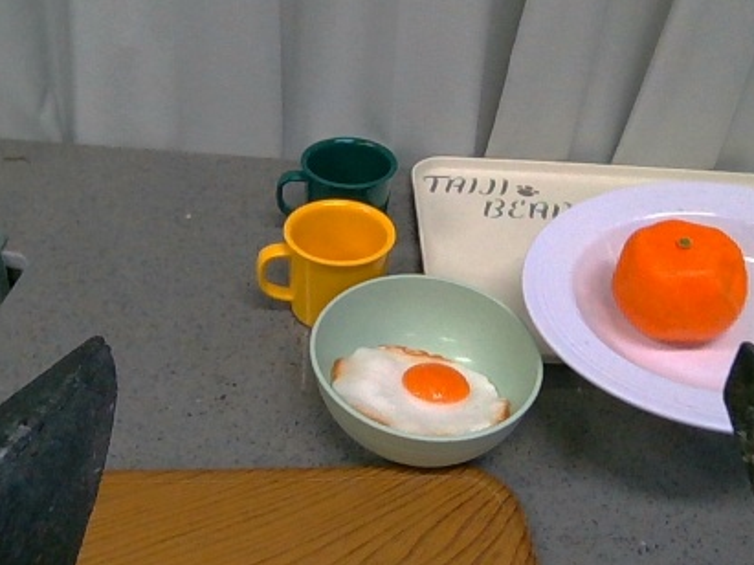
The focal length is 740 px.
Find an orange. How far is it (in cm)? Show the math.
Pixel: (681, 276)
Opposite edges: (666, 342), (694, 223)
Apparent size = √((694 - 666)² + (342 - 223)²) = 122 px
True size ≈ 7.6 cm
Depth = focal length × true size / apparent size = 740 × 7.6 / 122 = 46.1 cm
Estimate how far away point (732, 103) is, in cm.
65.6
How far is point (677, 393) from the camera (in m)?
0.372
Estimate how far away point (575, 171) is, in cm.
70.4
